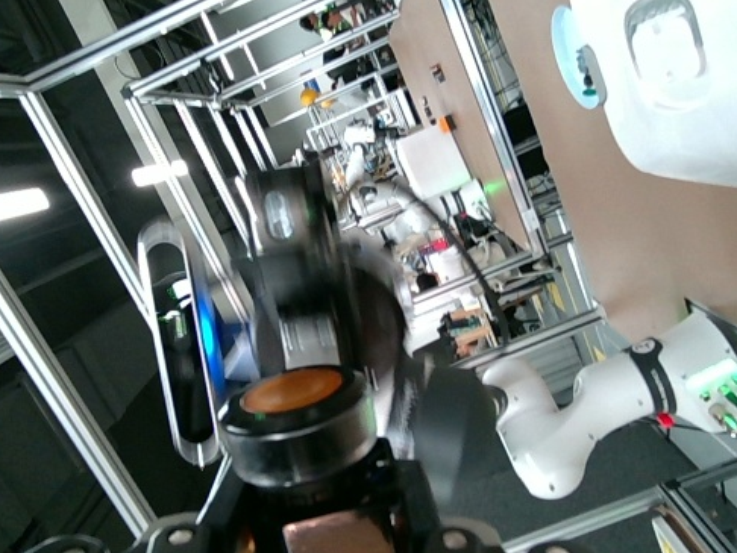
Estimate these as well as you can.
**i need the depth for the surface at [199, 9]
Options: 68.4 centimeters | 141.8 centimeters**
141.8 centimeters

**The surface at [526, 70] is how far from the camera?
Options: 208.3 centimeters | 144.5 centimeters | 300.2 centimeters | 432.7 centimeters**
144.5 centimeters

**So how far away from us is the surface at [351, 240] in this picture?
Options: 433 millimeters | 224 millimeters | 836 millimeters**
224 millimeters

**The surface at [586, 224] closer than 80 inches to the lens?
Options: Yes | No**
Yes

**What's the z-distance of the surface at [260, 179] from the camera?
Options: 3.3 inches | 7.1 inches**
7.1 inches

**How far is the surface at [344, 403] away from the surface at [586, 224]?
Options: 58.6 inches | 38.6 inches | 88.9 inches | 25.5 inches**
58.6 inches

